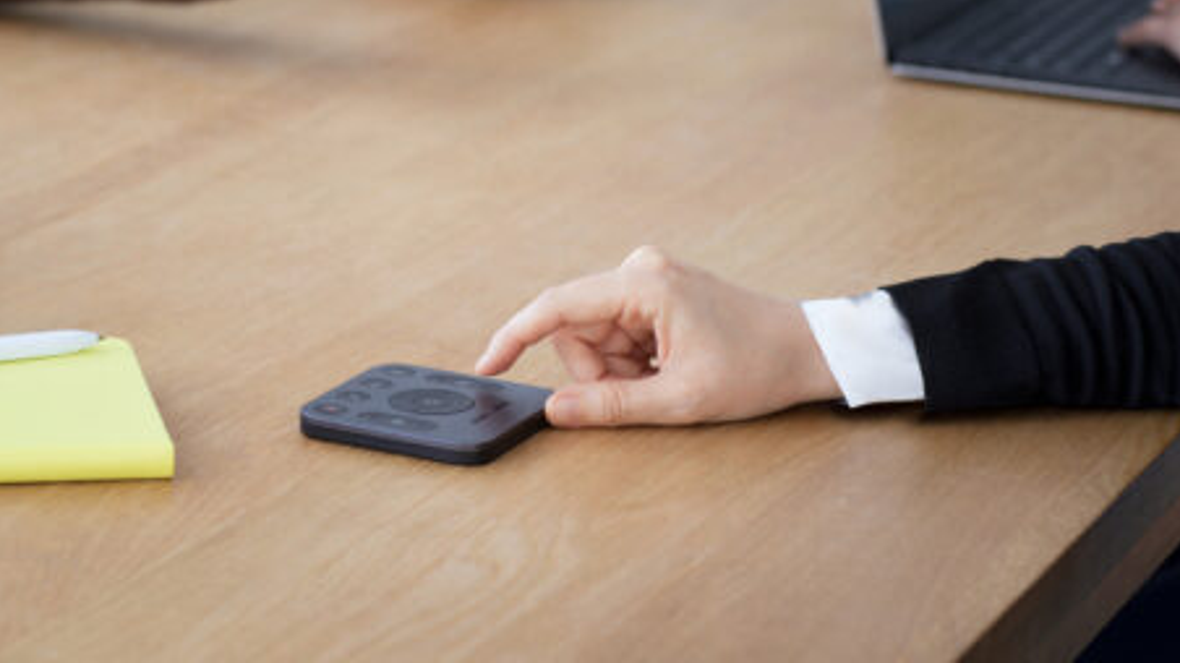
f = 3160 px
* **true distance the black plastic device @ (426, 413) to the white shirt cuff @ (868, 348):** 0.18m
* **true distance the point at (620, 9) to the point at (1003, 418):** 0.63m
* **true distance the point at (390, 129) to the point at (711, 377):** 0.39m
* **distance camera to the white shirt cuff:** 1.26m
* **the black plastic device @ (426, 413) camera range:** 1.23m
